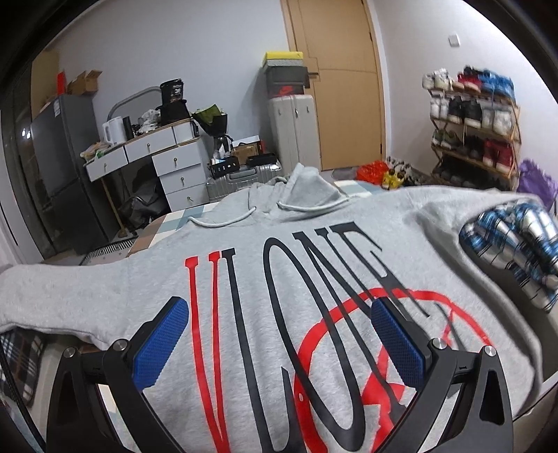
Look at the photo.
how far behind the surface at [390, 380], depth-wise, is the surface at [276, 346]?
6 cm.
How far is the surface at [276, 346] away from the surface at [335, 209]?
32 cm.
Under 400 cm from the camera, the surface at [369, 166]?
Yep.
